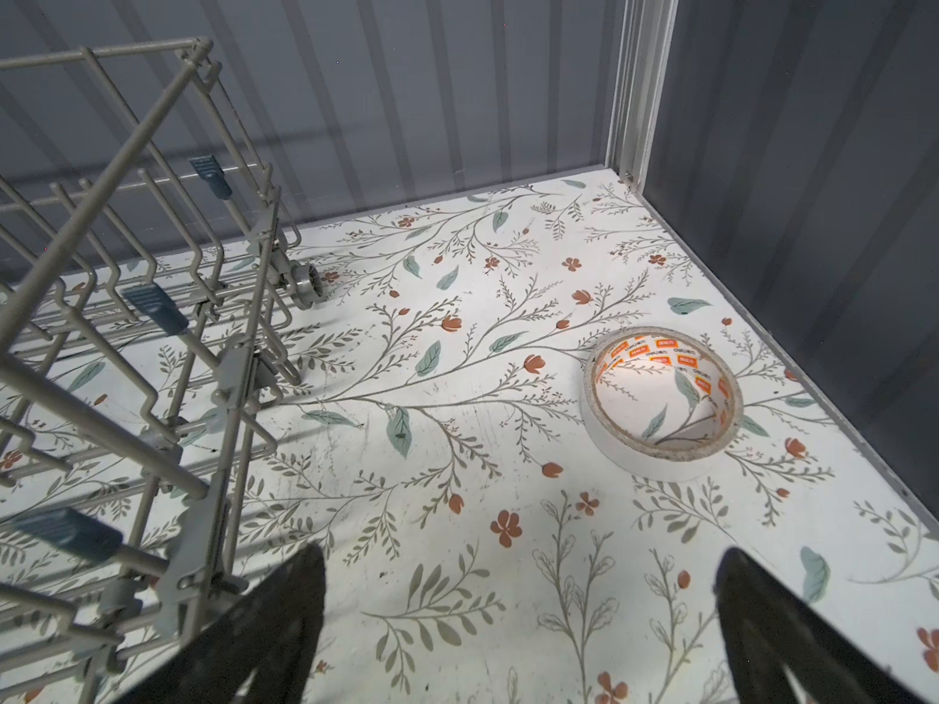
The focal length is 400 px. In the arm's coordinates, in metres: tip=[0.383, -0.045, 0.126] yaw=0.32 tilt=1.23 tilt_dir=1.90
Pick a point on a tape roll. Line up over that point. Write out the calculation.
Tape roll: at (661, 405)
Going straight down, the gripper lands at: (524, 650)
Offset right in the picture ≈ 0.090 m
Offset up in the picture ≈ 0.119 m
Picture right, in the arm's axes = (cos(yaw), sin(yaw)) = (cos(0.32), sin(0.32)) = (0.949, 0.315)
Picture up, in the arm's axes = (-sin(yaw), cos(yaw)) = (-0.315, 0.949)
Move = offset right · picture right + offset up · picture up = 0.090 · (0.949, 0.315) + 0.119 · (-0.315, 0.949) = (0.048, 0.141) m
Goal = tip + move = (0.383, -0.045) + (0.048, 0.141) = (0.431, 0.096) m
Distance to move = √(0.048² + 0.141²) = 0.149 m
Lined up before the move (within 0.02 m)? 0.149 ≥ 0.02, so no
